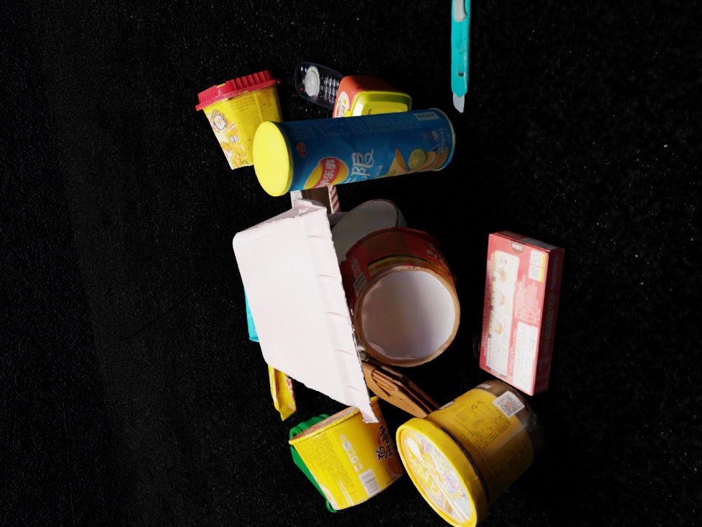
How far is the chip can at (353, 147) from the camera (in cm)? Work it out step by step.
Edges: (253, 161), (455, 144)
True span across the view ≈ 21.0 cm
Apparent span = √((455 - 253)² + (161 - 144)²) = 203 px
Focal length ≈ 670 px
Depth = focal length · true span / apparent span = 670 · 21.0 / 203 = 69.3 cm
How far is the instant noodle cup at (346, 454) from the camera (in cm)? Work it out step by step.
Edges: (297, 465), (389, 430)
True span across the view ≈ 13.5 cm
Apparent span = √((389 - 297)² + (465 - 430)²) = 98 px
Depth = focal length · true span / apparent span = 670 · 13.5 / 98 = 92.3 cm
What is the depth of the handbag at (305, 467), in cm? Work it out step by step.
Edges: (321, 414), (332, 512)
True span across the view ≈ 15.6 cm
Apparent span = √((332 - 321)² + (512 - 414)²) = 99 px
Depth = focal length · true span / apparent span = 670 · 15.6 / 99 = 105.6 cm
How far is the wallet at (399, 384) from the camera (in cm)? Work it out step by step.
Edges: (361, 360), (438, 409)
True span across the view ≈ 11.4 cm
Apparent span = √((438 - 361)² + (409 - 360)²) = 91 px
Depth = focal length · true span / apparent span = 670 · 11.4 / 91 = 83.9 cm
